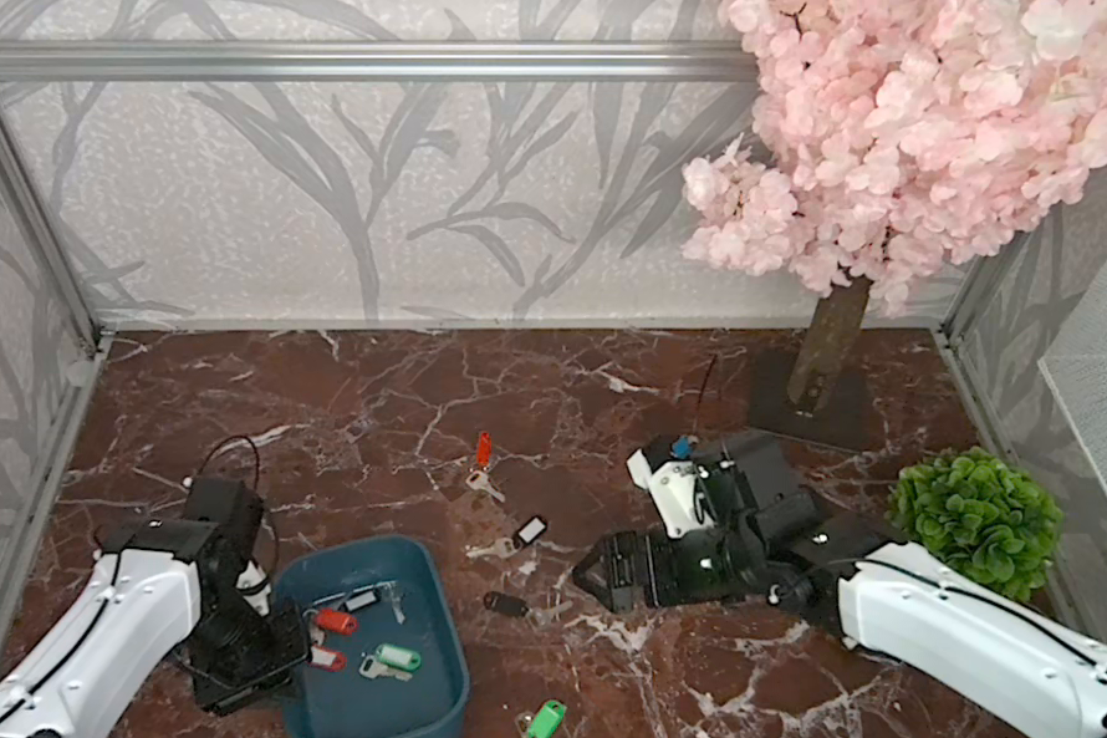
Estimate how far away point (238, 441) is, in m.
1.119
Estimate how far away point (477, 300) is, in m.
1.247
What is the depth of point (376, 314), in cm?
126.1
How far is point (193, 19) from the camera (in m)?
0.947
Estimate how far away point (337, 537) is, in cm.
102.1
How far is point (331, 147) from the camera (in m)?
1.065
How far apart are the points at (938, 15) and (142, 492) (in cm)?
91.0
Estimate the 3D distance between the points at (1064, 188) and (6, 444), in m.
1.112
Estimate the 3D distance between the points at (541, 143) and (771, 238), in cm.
37.0
